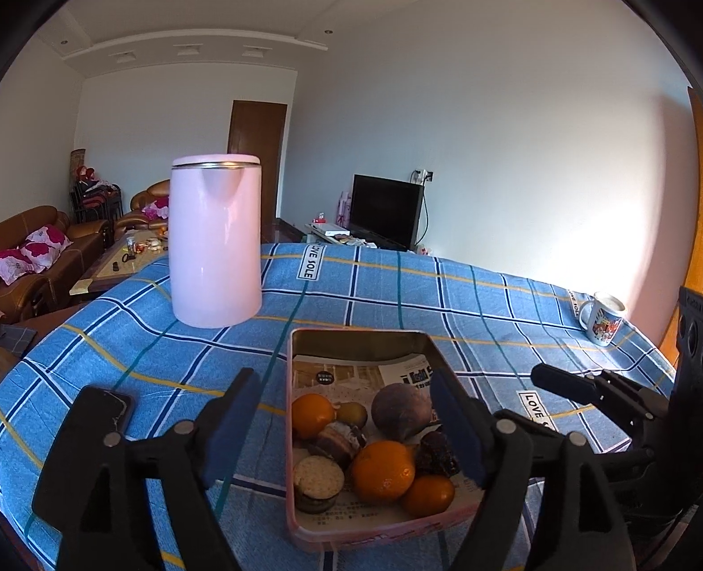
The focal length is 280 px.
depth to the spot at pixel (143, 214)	246.2 centimeters
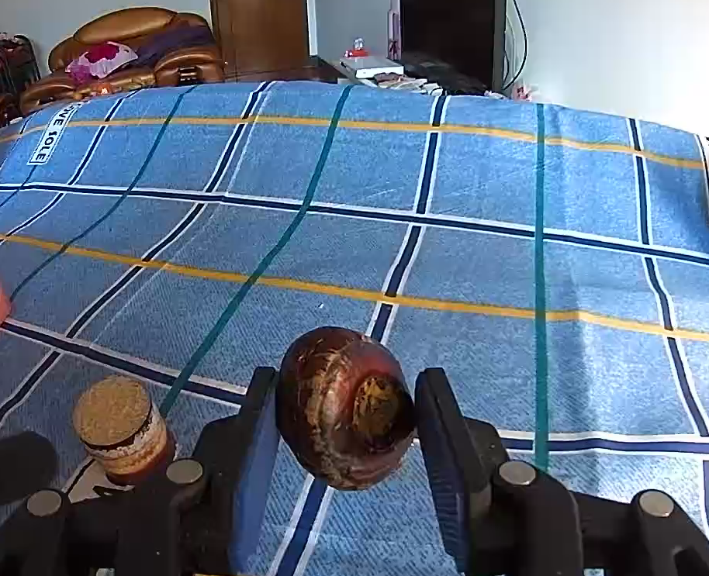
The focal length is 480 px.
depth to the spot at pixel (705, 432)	15.9 centimeters
